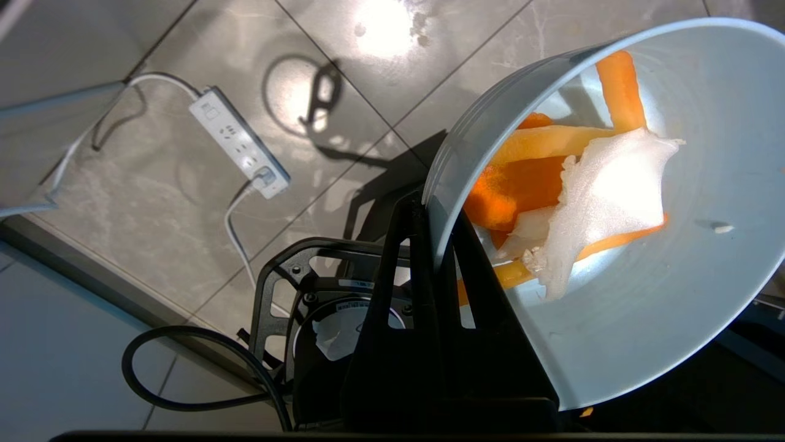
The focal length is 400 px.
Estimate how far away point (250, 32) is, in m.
0.67
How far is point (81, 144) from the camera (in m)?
0.71
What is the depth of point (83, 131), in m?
0.61
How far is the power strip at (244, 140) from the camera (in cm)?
70.9
